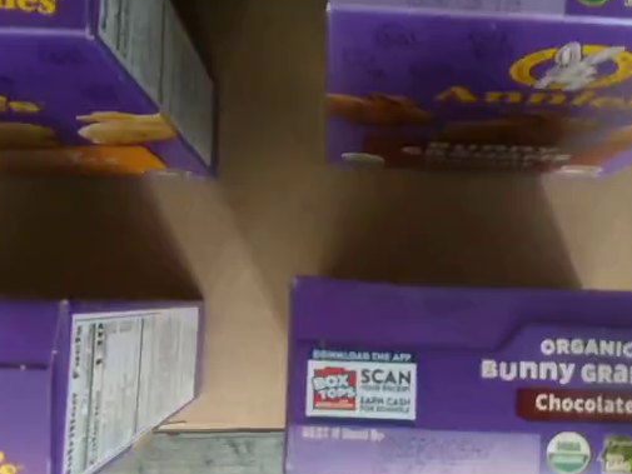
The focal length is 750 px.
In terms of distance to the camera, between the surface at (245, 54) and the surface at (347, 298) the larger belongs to the surface at (245, 54).
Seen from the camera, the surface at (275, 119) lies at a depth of 37.8 cm.
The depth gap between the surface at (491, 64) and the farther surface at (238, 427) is 15.7 cm.
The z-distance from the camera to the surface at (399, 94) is 24.5 cm.
